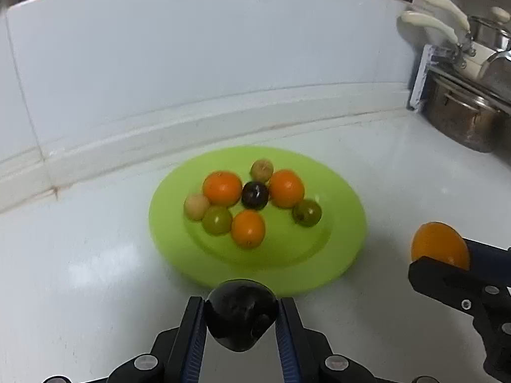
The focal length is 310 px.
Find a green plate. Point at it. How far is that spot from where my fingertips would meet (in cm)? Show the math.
Where the fingertips would meet: at (240, 307), depth ≈ 13.1 cm
Green plate: at (295, 260), depth ≈ 27.0 cm
Forward = object depth - fingertip depth = 27.0 - 13.1 = 13.9 cm
Right of the fingertips ≈ 4.9 cm
Down from the fingertips ≈ -0.6 cm
Straight-line distance = sqrt(forward^2 + right^2 + down^2) = sqrt(13.9^2 + 4.9^2 + (-0.6)^2) = 14.8 cm
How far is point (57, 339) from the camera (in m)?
0.211
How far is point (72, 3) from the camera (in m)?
0.224
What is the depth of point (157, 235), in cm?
27.0
